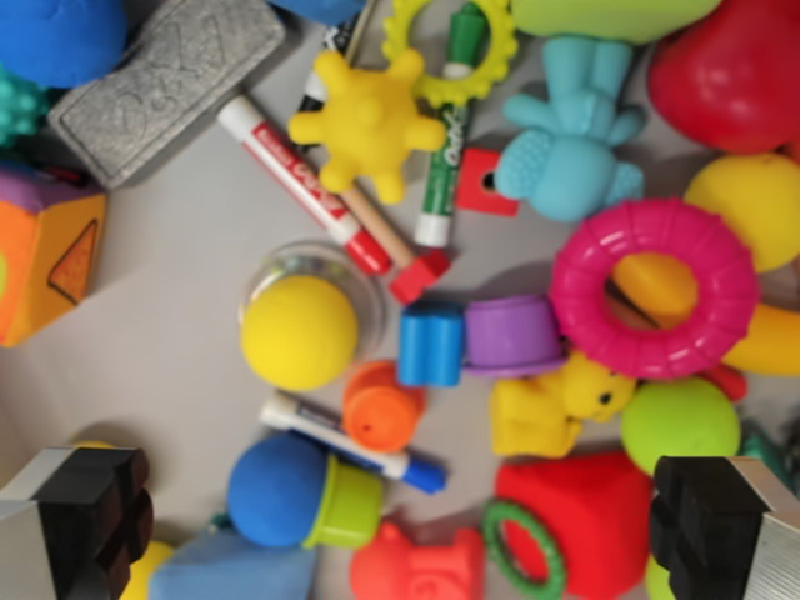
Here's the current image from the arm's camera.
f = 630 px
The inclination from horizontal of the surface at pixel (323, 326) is 41°.
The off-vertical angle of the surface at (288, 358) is 84°.
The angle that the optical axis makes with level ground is 74°.
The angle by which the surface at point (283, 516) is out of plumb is 65°.
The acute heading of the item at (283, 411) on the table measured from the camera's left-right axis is 26°.
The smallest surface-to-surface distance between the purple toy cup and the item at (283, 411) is 77 mm.
